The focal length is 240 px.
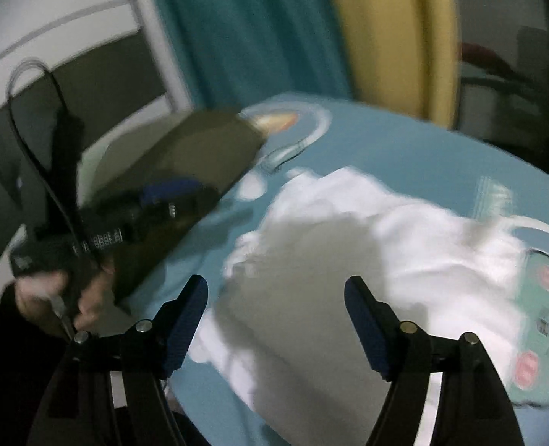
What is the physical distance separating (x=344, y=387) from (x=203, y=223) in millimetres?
253

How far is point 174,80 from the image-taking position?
549 millimetres

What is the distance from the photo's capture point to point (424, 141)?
330mm

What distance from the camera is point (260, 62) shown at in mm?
550

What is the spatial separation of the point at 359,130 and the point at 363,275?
12.07 inches

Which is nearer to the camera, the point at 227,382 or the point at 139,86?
the point at 227,382

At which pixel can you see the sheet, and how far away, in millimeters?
(348, 246), 220 millimeters

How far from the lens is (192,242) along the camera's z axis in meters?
0.283

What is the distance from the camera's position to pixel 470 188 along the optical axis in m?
0.234

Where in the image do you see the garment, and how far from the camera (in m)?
[373,241], 0.216 m

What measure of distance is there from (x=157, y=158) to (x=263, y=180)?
190 millimetres

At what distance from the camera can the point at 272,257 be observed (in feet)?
0.763

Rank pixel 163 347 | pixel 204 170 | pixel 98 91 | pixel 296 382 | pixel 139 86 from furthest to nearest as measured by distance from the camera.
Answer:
pixel 139 86 → pixel 98 91 → pixel 204 170 → pixel 296 382 → pixel 163 347

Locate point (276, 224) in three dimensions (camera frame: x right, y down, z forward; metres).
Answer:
(0.003, 0.002, 0.258)

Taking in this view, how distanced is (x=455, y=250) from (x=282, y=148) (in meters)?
0.314

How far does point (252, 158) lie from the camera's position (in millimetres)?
341

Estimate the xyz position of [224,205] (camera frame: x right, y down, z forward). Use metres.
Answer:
(-0.070, -0.024, 0.320)

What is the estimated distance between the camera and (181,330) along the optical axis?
79 millimetres

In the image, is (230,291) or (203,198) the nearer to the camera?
(203,198)
